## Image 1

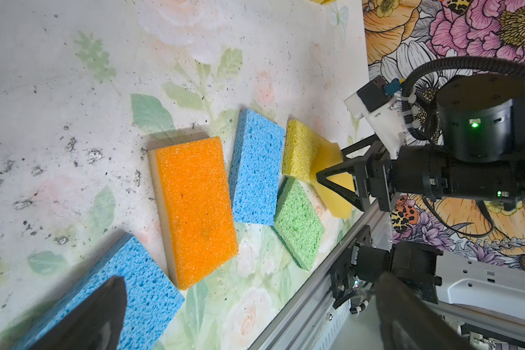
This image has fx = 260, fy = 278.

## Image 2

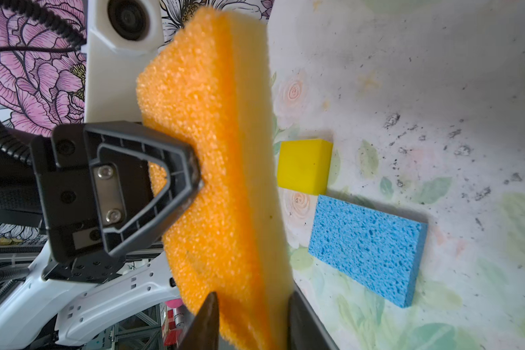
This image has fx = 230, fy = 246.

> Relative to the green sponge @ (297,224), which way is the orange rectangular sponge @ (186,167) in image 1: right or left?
left
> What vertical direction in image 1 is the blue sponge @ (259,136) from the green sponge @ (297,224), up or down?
up
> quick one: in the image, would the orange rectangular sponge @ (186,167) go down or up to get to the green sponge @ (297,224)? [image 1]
down
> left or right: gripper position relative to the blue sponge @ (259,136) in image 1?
left
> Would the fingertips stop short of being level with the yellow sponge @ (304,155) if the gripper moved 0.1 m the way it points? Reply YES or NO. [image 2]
YES
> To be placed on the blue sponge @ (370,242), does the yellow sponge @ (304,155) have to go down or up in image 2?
down
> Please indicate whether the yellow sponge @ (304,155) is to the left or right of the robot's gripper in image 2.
right
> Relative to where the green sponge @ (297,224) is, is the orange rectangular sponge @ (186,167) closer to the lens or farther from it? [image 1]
closer
